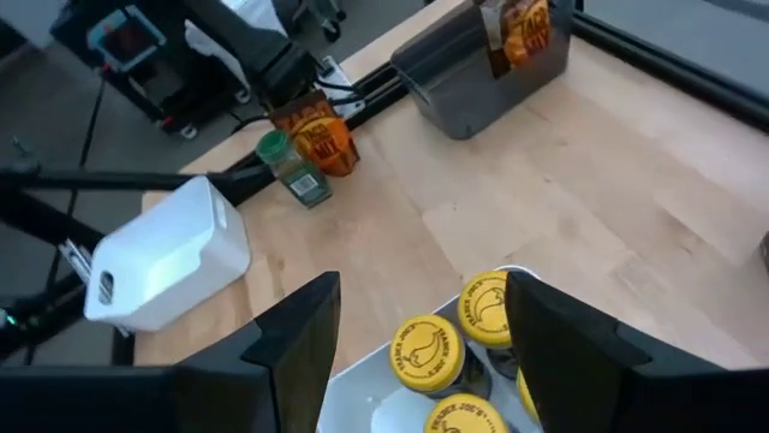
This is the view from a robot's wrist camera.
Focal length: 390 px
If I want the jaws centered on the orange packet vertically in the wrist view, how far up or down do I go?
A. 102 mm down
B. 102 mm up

B. 102 mm up

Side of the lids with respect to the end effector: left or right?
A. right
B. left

A. right

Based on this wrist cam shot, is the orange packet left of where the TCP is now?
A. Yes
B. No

B. No

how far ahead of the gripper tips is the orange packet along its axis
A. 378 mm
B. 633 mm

A. 378 mm

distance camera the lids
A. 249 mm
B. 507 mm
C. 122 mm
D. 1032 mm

A. 249 mm

